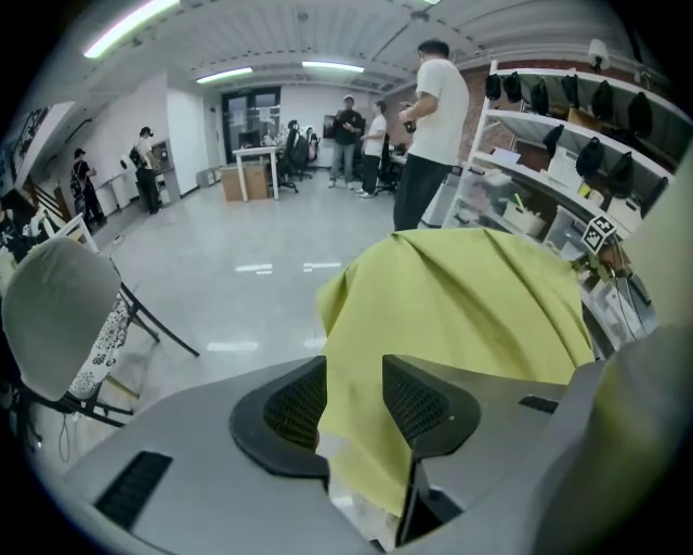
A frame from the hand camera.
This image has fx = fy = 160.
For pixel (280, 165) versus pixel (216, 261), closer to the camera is pixel (216, 261).
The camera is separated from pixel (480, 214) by 44.9 inches.
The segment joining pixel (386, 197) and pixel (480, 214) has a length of 79.0 inches.
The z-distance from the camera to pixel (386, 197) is 112.5 inches.
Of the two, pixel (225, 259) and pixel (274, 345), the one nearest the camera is pixel (274, 345).
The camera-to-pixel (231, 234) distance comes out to 55.4 inches.
